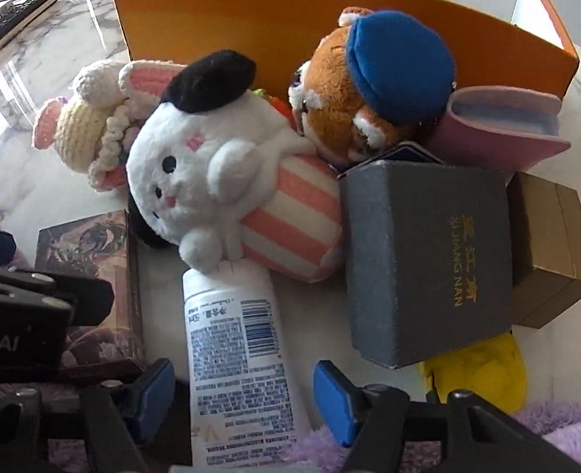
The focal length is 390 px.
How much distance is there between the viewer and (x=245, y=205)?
149 millimetres

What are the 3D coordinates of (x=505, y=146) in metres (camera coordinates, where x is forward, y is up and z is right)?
(0.143, 0.039, 0.090)

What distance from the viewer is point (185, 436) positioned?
150 mm

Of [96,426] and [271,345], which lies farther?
[271,345]

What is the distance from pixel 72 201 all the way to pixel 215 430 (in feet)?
0.572

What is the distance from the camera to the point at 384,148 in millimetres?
140

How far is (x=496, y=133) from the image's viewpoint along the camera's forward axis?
0.444ft

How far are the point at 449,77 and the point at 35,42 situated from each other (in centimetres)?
49.2

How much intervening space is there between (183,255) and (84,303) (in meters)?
0.051

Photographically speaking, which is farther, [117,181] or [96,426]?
[117,181]

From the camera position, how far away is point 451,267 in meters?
0.135

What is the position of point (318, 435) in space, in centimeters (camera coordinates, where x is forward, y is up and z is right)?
(12.1, -6.7, 1.1)

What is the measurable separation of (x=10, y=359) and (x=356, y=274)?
0.116 meters

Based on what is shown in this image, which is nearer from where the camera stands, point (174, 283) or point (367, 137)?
point (367, 137)

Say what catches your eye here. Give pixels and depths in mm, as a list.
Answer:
- white printed tube (236, 357): 153 mm

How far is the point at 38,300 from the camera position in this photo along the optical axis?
7.8 cm

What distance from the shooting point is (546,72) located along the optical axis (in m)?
0.164

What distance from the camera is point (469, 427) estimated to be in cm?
7.0
